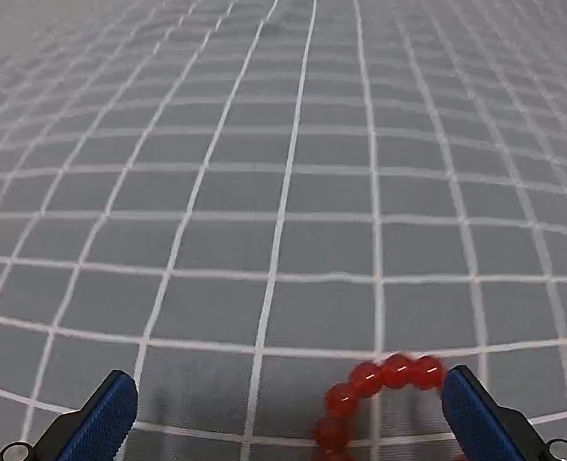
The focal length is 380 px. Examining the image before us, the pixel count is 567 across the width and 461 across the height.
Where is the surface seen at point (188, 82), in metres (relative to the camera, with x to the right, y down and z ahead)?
(-0.077, -0.122, 0.289)

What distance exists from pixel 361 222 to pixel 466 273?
60 mm

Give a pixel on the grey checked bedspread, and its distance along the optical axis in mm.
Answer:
(292, 143), 235 mm

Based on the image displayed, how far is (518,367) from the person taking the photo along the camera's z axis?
14.1 cm

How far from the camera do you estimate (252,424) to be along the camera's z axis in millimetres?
132

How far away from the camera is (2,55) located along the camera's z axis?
396 millimetres

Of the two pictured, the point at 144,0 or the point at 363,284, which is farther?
the point at 144,0

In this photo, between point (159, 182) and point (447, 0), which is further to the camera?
point (447, 0)

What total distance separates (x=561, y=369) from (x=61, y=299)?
0.248m

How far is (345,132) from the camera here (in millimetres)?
243

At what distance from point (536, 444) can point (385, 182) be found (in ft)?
0.554

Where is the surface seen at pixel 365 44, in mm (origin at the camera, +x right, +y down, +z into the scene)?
(77, -181, 333)

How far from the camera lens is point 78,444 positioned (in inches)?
2.70

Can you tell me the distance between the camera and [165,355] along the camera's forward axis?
0.149 meters

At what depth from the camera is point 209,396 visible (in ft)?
0.455

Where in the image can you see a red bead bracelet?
(385, 447)

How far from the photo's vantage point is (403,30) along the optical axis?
1.189 feet

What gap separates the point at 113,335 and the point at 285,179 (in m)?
0.123

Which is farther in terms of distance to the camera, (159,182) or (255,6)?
(255,6)
